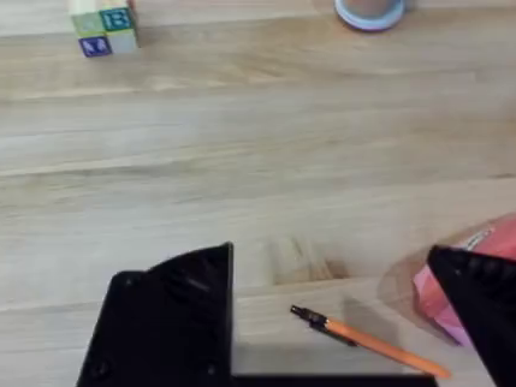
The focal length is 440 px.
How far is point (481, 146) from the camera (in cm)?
45.8
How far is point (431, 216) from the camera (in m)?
0.43
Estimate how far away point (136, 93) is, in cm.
48.4
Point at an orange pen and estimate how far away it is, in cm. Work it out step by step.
Position in the image: (328, 326)
Endpoints: (291, 310), (448, 377)
Apparent size = sqrt((448 - 291)^2 + (377 - 310)^2) = 171 px
Physical size: about 14.5 cm
Depth = focal length * physical size / apparent size = 440 * 14.5 / 171 = 37.3 cm
